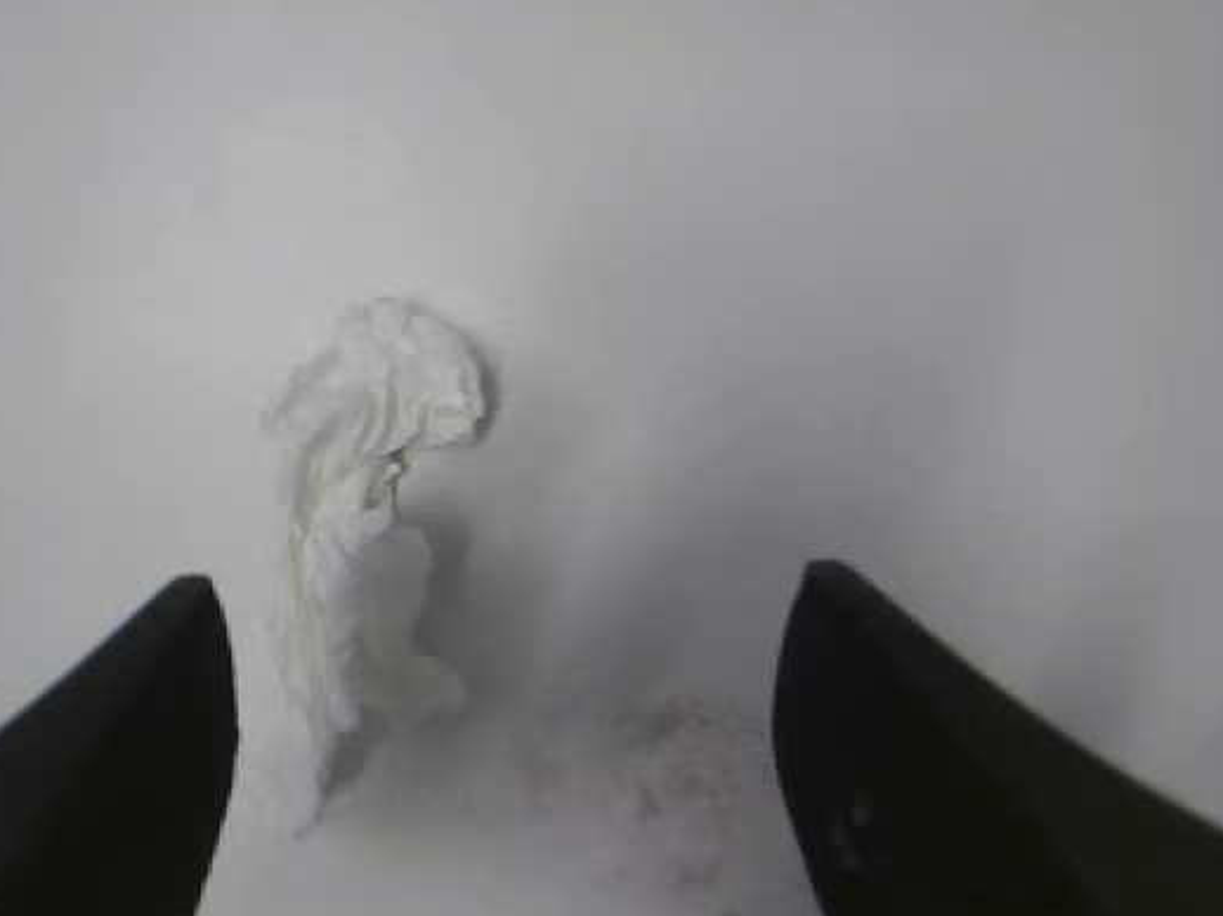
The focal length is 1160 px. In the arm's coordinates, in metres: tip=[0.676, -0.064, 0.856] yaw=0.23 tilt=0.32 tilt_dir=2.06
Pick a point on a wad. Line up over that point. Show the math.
Wad: at (362, 513)
Spot straight below the gripper: (538, 519)
Gap right in the picture ≈ -0.029 m
Gap up in the picture ≈ 0.002 m
Picture right, in the arm's axes = (cos(yaw), sin(yaw)) = (cos(0.23), sin(0.23)) = (0.974, 0.228)
Picture up, in the arm's axes = (-sin(yaw), cos(yaw)) = (-0.228, 0.974)
Move = gap right × picture right + gap up × picture up = -0.029 × (0.974, 0.228) + 0.002 × (-0.228, 0.974) = (-0.029, -0.005) m
New position = tip + move = (0.676, -0.064) + (-0.029, -0.005) = (0.647, -0.069) m
Distance to move = √((-0.029)² + (-0.005)²) = 0.029 m
Already lined up (within 0.02 m)? 0.029 ≥ 0.02, so no
